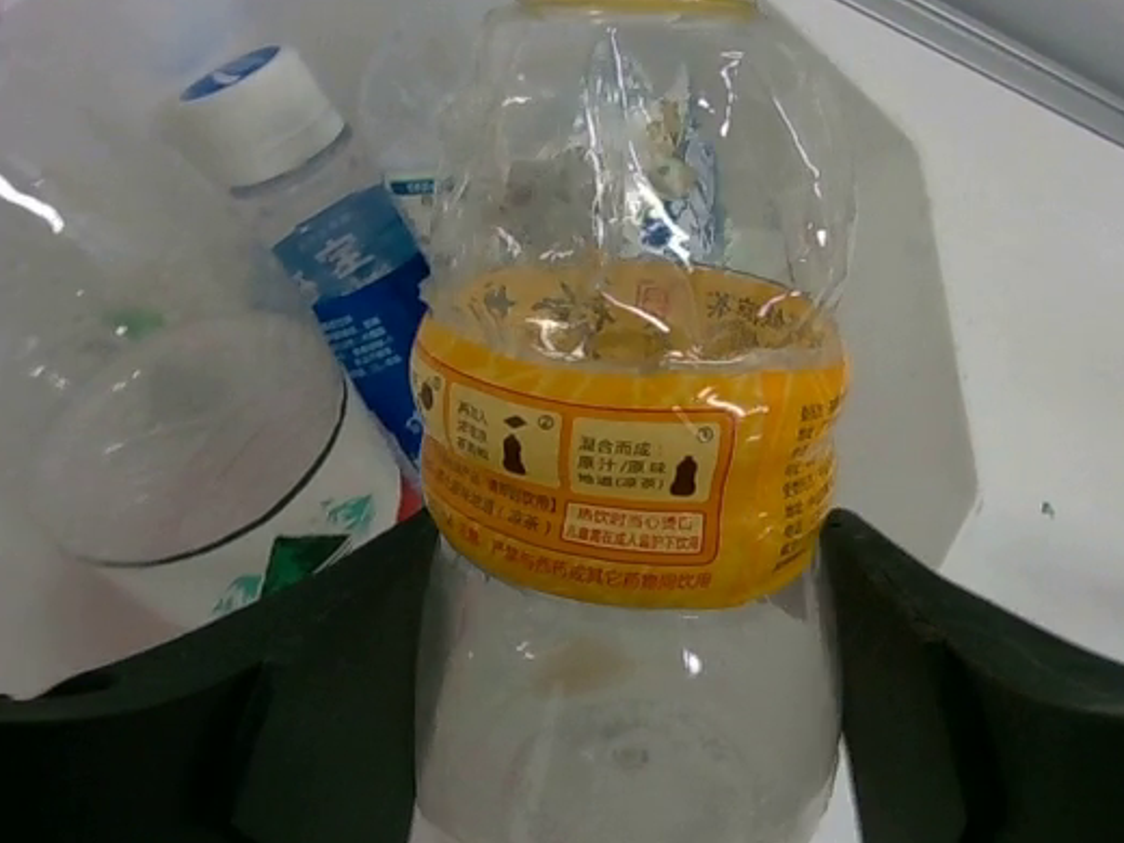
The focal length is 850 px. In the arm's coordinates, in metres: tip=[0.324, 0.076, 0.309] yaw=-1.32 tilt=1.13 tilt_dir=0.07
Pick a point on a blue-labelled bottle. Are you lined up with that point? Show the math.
Blue-labelled bottle: at (329, 266)
Going straight down, the gripper lands at: (633, 523)
Error right in the picture: about -0.056 m
Error up in the picture: about 0.065 m
Picture right, in the arm's axes = (cos(yaw), sin(yaw)) = (cos(-1.32), sin(-1.32)) = (0.248, -0.969)
Picture up, in the arm's axes = (-sin(yaw), cos(yaw)) = (0.969, 0.248)
Move = error right * picture right + error up * picture up = -0.056 * (0.248, -0.969) + 0.065 * (0.969, 0.248) = (0.049, 0.070) m
Goal = tip + move = (0.324, 0.076) + (0.049, 0.070) = (0.373, 0.146) m
Length of the move = sqrt(0.049^2 + 0.070^2) = 0.085 m
Lined up (within 0.02 m)? 0.085 >= 0.02, so no
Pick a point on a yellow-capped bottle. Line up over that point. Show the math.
Yellow-capped bottle: at (632, 439)
Going straight down, the gripper lands at: (633, 523)
Error right in the picture: about -0.015 m
Error up in the picture: about 0.007 m
Picture right, in the arm's axes = (cos(yaw), sin(yaw)) = (cos(-1.32), sin(-1.32)) = (0.248, -0.969)
Picture up, in the arm's axes = (-sin(yaw), cos(yaw)) = (0.969, 0.248)
Move = error right * picture right + error up * picture up = -0.015 * (0.248, -0.969) + 0.007 * (0.969, 0.248) = (0.003, 0.016) m
Goal = tip + move = (0.324, 0.076) + (0.003, 0.016) = (0.327, 0.092) m
Length of the move = sqrt(0.003^2 + 0.016^2) = 0.016 m
Lined up before moving (within 0.02 m)? 0.016 < 0.02, so yes
